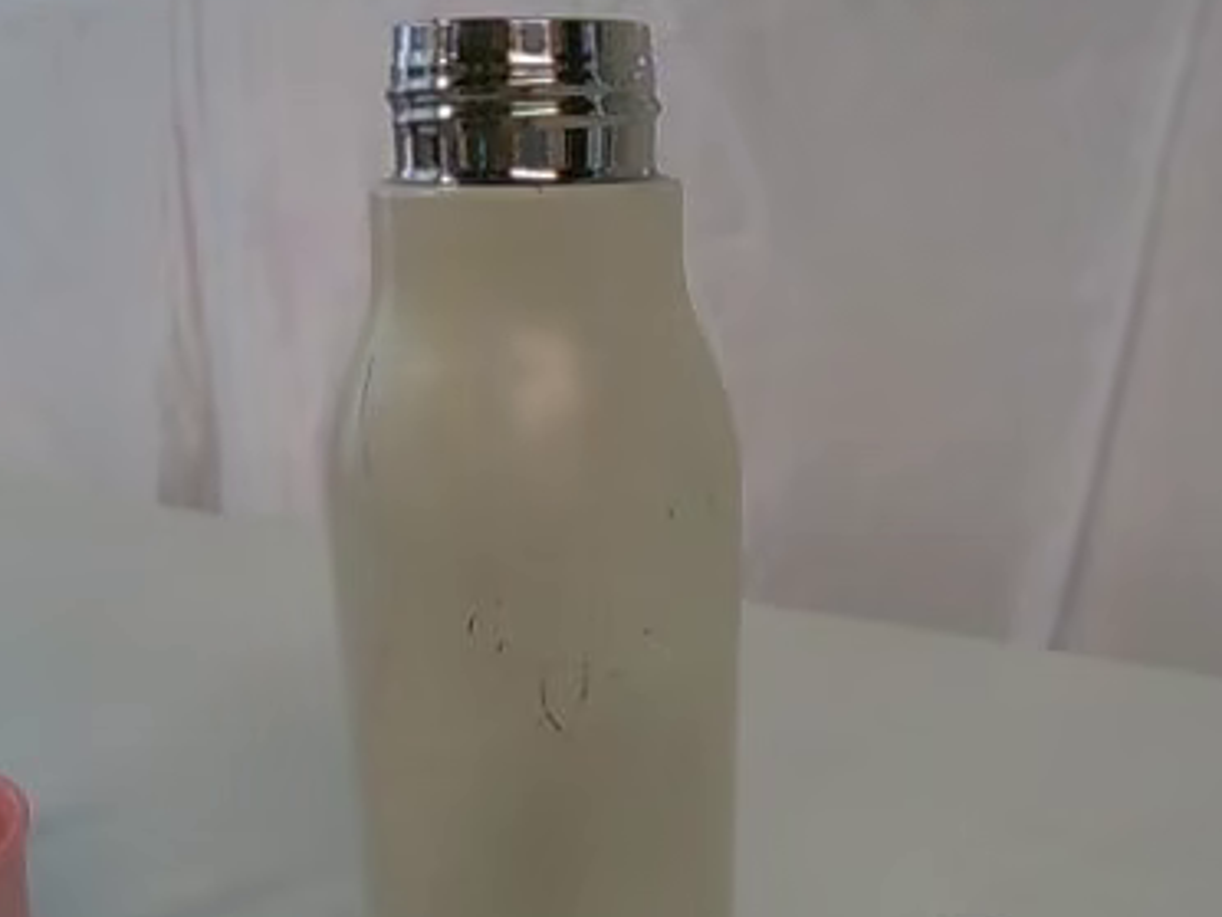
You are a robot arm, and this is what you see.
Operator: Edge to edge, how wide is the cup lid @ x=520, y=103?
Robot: Roughly 20 millimetres
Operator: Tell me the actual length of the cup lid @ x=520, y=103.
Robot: Roughly 34 millimetres
